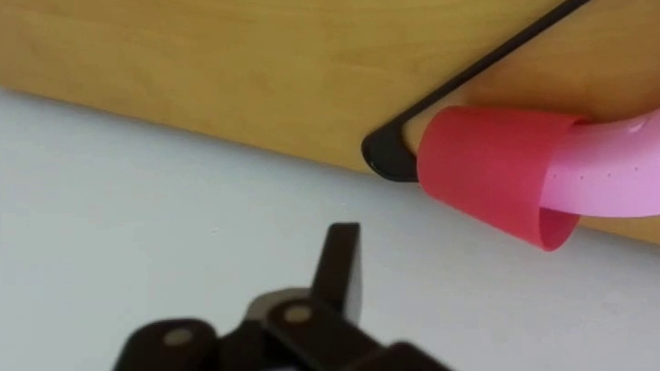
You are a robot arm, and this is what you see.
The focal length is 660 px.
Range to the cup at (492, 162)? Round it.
around 34 centimeters
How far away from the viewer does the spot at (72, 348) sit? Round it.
around 48 centimeters
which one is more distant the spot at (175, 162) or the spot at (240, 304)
the spot at (175, 162)
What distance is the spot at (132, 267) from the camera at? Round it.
around 51 centimeters
